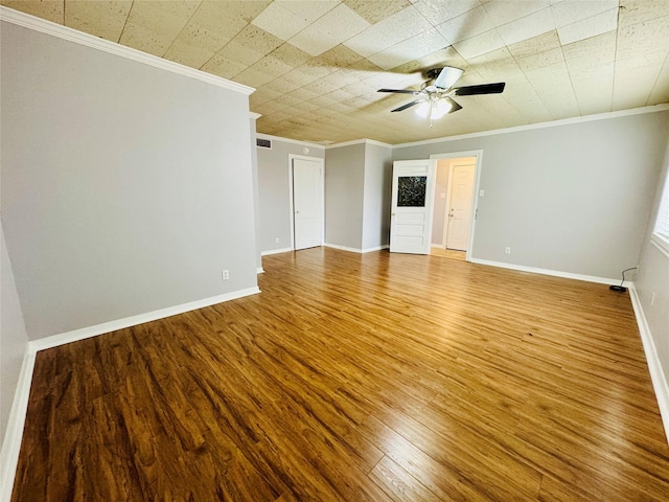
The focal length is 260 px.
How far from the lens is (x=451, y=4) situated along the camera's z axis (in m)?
1.67

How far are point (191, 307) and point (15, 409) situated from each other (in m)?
1.52

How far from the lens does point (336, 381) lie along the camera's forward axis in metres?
1.87

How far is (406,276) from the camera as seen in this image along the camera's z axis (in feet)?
14.1

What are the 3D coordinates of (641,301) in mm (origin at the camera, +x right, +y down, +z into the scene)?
(3457, 571, 2955)

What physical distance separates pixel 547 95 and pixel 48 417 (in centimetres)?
528

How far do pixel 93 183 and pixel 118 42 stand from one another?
3.88ft

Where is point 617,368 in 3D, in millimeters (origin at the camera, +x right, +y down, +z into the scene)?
(2159, 898, 2002)

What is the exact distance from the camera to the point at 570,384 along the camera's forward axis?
184 cm

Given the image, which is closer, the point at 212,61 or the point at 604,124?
the point at 212,61

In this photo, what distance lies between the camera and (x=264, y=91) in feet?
10.2

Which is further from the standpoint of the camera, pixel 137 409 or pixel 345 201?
pixel 345 201

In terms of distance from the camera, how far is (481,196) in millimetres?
5000

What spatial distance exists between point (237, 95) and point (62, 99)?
1.51m

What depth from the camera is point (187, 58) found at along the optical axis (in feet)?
7.86

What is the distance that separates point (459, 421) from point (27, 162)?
3.49 metres

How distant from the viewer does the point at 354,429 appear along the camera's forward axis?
1.48 m

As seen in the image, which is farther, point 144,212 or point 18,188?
point 144,212

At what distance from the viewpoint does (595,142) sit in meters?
3.82

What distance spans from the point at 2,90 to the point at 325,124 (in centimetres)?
354

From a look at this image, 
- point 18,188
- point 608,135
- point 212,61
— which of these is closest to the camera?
point 18,188

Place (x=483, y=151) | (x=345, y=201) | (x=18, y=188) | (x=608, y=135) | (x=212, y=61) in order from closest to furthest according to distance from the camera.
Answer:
(x=18, y=188) → (x=212, y=61) → (x=608, y=135) → (x=483, y=151) → (x=345, y=201)

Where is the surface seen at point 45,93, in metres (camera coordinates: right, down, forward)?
(-2.19, -1.19, 1.99)
